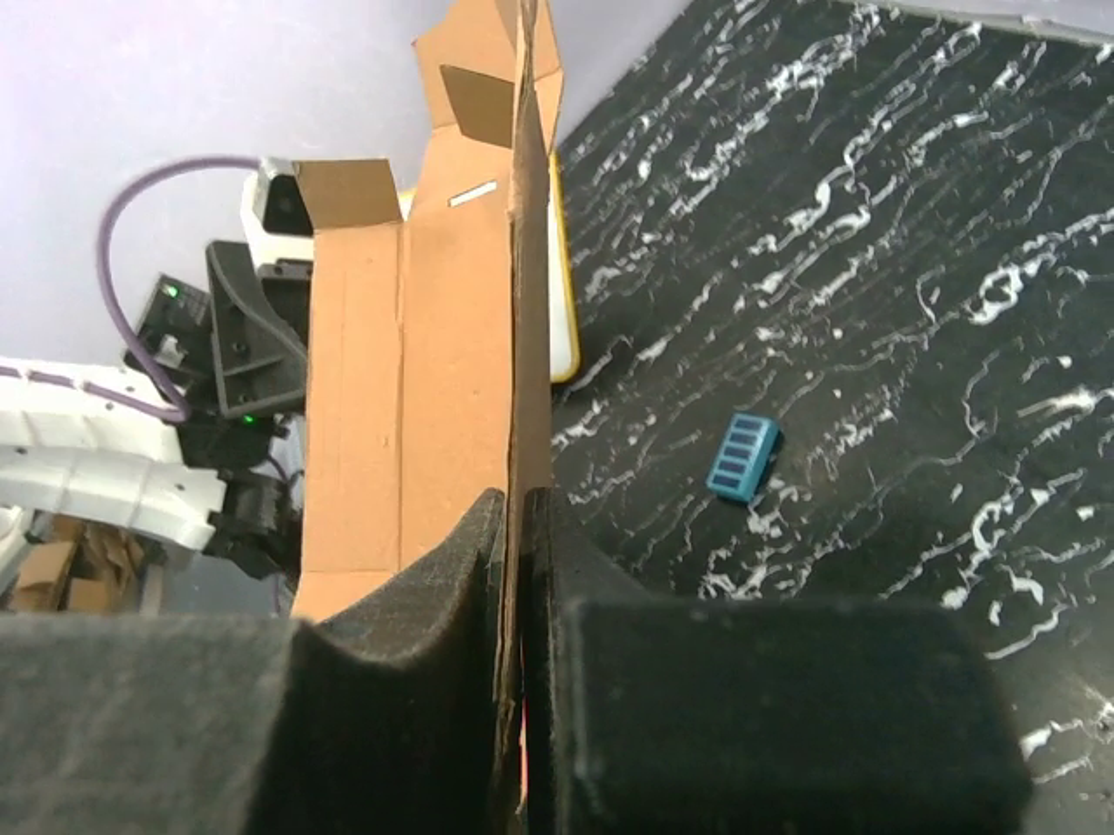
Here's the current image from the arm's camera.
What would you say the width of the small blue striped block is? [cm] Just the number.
3.3

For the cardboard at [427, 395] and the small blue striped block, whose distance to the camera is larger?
small blue striped block

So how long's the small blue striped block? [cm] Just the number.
6.1

